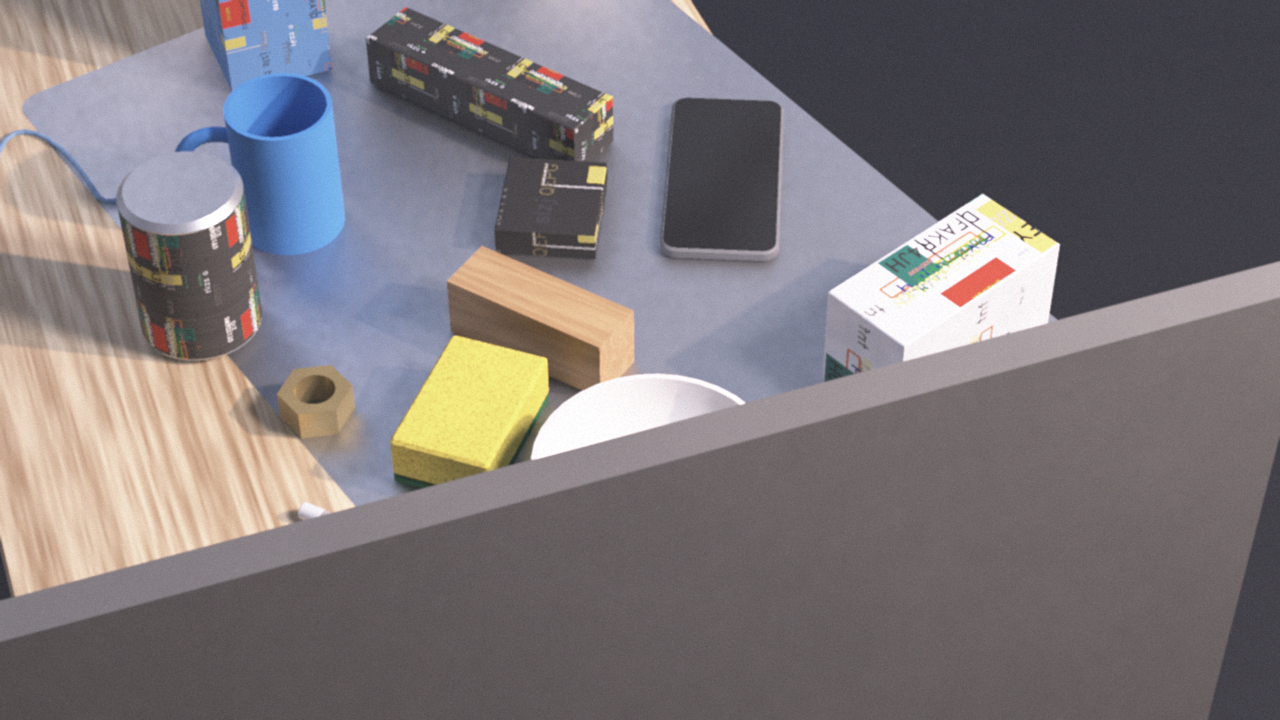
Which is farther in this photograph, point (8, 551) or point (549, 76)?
point (549, 76)

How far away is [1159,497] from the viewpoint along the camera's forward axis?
1.12 metres

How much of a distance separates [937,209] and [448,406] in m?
1.25

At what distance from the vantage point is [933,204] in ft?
8.50

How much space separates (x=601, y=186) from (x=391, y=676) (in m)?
0.63

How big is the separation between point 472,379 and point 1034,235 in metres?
0.34

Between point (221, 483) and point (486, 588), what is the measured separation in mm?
470

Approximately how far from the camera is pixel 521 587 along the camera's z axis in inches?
39.60

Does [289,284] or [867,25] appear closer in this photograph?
[289,284]

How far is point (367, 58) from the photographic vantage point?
1.72 metres

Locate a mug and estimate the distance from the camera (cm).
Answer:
(285, 166), 152.3 cm

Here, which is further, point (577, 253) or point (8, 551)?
point (577, 253)

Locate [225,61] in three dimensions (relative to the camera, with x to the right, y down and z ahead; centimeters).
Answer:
(-28.2, -20.3, 168.1)

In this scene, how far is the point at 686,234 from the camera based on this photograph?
1574 millimetres

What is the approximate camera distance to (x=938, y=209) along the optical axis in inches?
101.75

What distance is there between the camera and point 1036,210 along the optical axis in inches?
101.68

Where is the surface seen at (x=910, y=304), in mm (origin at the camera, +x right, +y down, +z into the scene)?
(156, -32, 1428)

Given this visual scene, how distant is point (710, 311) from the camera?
1534 millimetres
